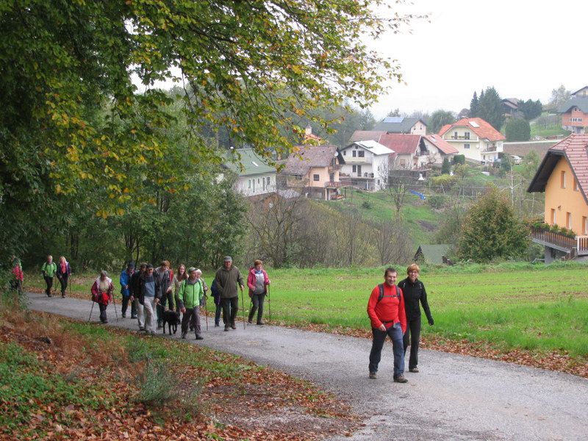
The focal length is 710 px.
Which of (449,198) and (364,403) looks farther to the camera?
(449,198)

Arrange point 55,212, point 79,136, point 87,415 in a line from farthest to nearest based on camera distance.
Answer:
point 55,212 → point 79,136 → point 87,415

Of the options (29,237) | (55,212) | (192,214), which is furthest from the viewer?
(192,214)

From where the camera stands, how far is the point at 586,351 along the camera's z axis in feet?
44.3

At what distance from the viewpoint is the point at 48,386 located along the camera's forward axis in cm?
862

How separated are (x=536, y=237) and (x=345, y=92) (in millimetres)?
40061

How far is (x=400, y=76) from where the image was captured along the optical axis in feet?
47.1

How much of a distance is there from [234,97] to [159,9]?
2542mm

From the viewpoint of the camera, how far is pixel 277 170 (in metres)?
13.0

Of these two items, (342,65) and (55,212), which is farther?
(55,212)

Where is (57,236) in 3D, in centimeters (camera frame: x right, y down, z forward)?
(-1274, 85, 3822)

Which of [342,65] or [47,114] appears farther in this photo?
[342,65]

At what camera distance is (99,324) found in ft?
65.9

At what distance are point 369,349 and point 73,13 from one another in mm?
8883

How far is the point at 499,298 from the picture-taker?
25.8 metres

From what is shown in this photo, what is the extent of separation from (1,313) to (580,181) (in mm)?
39297

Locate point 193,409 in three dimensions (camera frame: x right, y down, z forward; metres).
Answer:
(-1.25, 2.36, 8.86)

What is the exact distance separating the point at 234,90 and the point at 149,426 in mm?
6144

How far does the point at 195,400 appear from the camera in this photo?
899 cm

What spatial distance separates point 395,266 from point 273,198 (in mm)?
15907

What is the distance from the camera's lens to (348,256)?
5569 cm

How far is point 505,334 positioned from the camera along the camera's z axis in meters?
15.4

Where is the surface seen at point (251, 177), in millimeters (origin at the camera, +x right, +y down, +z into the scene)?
(-4190, -4190, 69062)
